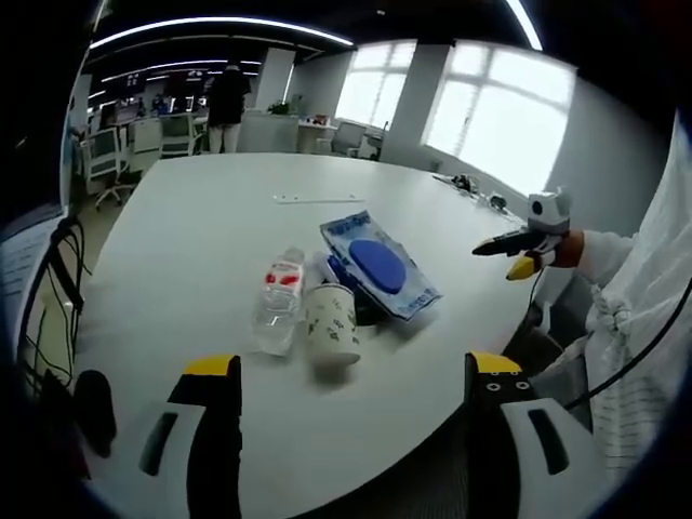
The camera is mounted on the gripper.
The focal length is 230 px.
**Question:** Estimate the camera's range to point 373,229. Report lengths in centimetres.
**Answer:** about 41.9 centimetres

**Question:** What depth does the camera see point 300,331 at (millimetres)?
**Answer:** about 279 millimetres

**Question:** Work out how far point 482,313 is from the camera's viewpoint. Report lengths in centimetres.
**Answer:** about 40.1 centimetres

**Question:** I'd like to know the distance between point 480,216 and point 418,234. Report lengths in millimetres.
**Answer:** about 635 millimetres

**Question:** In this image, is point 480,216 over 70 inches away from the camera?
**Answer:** no

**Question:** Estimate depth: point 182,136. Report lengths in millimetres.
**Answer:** about 1734 millimetres

